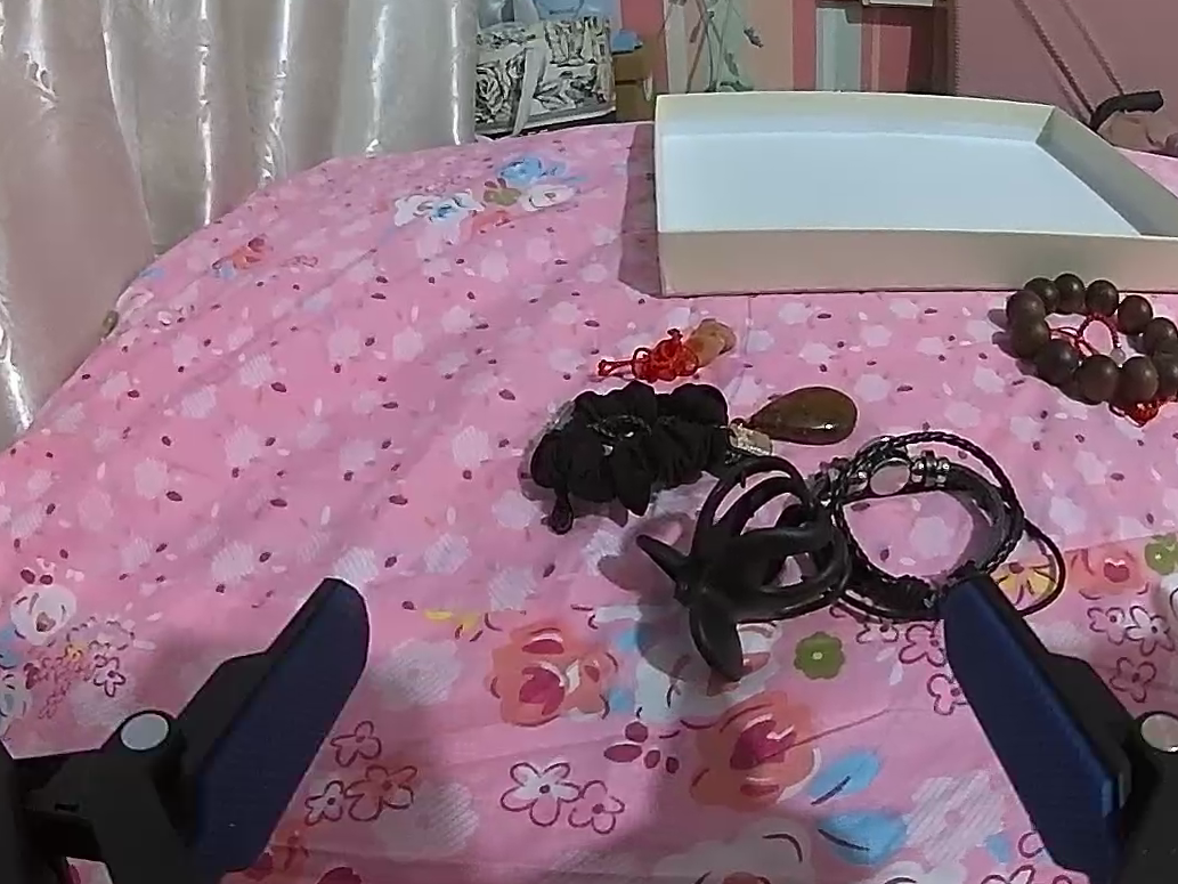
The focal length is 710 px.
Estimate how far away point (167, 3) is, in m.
0.360
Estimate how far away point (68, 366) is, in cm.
33.3
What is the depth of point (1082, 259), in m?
0.309
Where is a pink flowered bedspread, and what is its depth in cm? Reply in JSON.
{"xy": [448, 370], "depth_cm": 29.1}
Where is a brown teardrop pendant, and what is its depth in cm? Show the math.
Pixel: (807, 418)
Endpoints: (750, 415), (858, 415)
Span in the image = 858 - 750 = 108 px
Actual span ≈ 4.0 cm
Distance = focal length × actual span / span in the image = 710 × 4.0 / 108 = 26.3 cm
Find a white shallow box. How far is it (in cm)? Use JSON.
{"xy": [939, 256], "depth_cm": 31.2}
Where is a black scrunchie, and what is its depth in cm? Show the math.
Pixel: (636, 444)
Endpoints: (528, 473), (732, 426)
Span in the image = √((732 - 528)² + (473 - 426)²) = 209 px
Actual span ≈ 6.8 cm
Distance = focal length × actual span / span in the image = 710 × 6.8 / 209 = 23.1 cm
